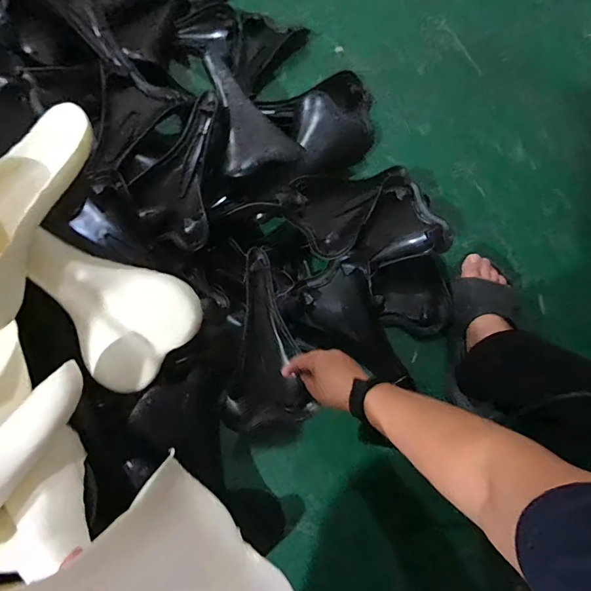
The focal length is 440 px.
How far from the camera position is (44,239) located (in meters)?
0.51

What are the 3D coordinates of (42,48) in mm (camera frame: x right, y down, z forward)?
(-405, -394, 699)

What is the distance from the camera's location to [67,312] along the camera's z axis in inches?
20.58

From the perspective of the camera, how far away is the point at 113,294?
52.2cm

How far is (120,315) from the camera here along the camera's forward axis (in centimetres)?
53.1

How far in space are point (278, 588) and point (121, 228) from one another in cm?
48.0

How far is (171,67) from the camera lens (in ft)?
2.79

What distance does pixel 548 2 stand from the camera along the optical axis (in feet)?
3.10

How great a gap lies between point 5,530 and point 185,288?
316mm

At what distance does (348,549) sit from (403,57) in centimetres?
89.8

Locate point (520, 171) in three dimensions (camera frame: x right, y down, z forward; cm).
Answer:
(42.2, -23.3, 82.0)

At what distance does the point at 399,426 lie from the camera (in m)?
0.46

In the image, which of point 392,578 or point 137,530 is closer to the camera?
point 137,530

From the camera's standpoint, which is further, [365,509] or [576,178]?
[576,178]

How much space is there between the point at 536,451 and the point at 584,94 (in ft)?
2.91

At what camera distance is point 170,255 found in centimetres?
64.4

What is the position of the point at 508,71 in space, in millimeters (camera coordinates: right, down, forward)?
(422, -444, 865)

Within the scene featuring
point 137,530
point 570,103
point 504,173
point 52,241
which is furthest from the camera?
point 570,103

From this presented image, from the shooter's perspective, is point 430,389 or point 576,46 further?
point 576,46

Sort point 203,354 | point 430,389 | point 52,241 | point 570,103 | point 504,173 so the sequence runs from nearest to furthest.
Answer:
1. point 52,241
2. point 203,354
3. point 430,389
4. point 504,173
5. point 570,103

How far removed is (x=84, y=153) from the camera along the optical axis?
0.45 meters

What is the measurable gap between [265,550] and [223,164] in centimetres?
58.1

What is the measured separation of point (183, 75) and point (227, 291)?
47.8 cm
